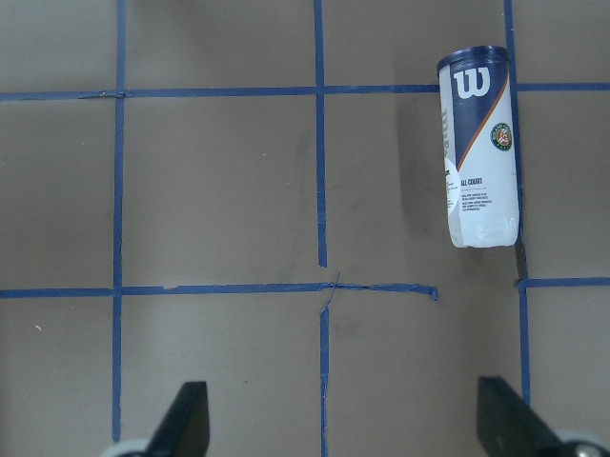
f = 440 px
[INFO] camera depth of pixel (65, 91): 21.0 inches
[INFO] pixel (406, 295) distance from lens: 20.7 inches
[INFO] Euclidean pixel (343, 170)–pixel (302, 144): 2.3 inches
